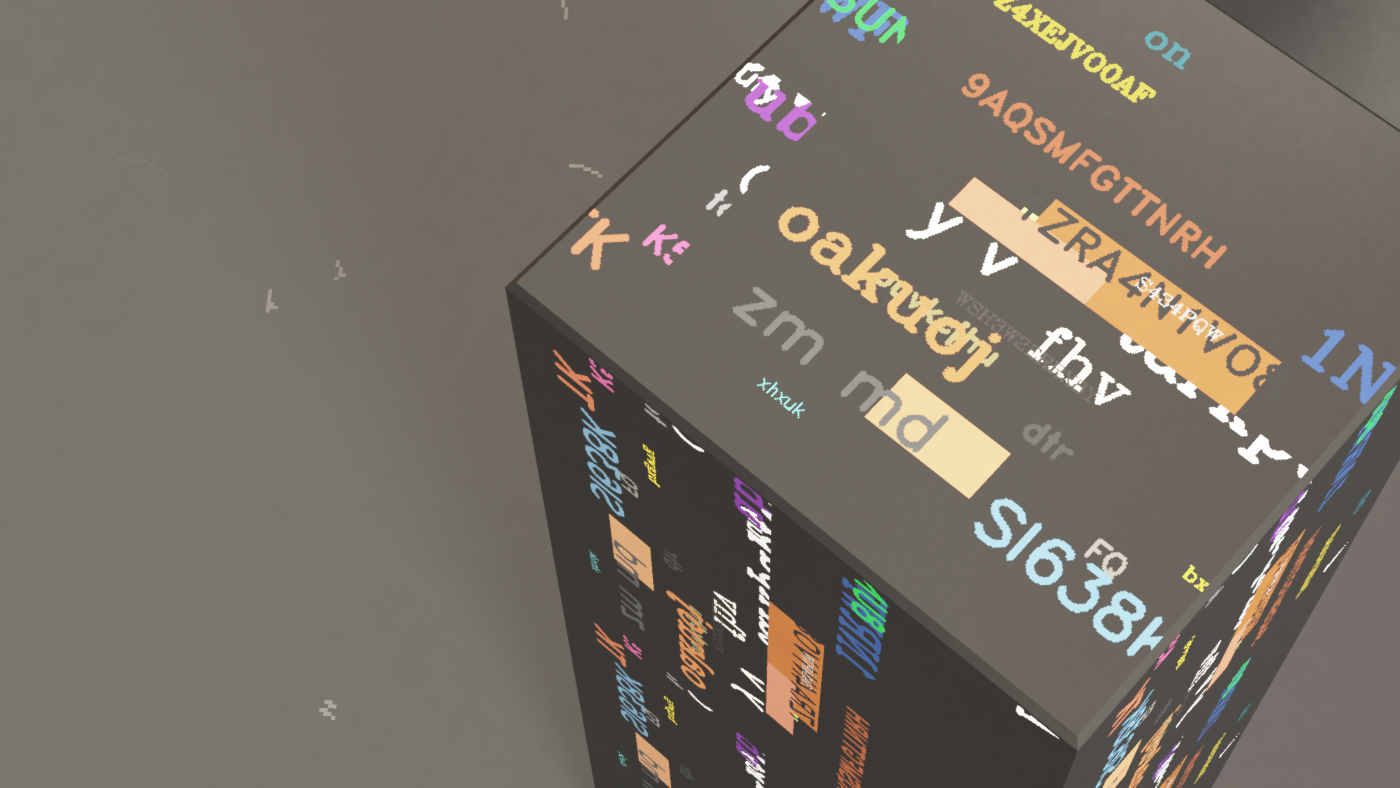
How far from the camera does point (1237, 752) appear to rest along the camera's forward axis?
421 millimetres

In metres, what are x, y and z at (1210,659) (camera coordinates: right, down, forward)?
(0.054, 0.028, 0.259)

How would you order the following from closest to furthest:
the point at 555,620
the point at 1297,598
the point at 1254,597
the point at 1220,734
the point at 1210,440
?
the point at 1210,440, the point at 1254,597, the point at 1297,598, the point at 1220,734, the point at 555,620

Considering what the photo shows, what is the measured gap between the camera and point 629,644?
0.988 ft

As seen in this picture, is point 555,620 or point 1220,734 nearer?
point 1220,734

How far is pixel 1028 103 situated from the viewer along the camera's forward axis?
0.244 metres

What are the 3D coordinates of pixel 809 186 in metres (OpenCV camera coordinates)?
(0.011, -0.020, 0.240)

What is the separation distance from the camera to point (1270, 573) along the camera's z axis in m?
0.251

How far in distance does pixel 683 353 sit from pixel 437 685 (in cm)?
20.8

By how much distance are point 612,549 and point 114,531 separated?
0.630 ft

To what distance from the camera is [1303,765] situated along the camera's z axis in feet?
1.376

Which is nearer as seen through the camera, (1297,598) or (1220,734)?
(1297,598)

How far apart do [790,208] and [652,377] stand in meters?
0.023

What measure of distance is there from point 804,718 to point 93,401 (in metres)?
0.225

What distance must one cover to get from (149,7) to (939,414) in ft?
1.006

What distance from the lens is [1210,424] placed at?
8.97 inches

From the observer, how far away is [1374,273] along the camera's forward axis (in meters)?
0.235

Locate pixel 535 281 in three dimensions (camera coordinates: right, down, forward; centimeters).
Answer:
(-1.6, -1.1, 23.6)

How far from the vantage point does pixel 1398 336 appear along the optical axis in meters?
0.232

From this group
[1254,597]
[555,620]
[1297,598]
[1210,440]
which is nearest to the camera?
[1210,440]

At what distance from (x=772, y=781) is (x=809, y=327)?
3.35 inches

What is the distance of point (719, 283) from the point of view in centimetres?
23.5

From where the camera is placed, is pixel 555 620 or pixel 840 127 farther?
pixel 555 620
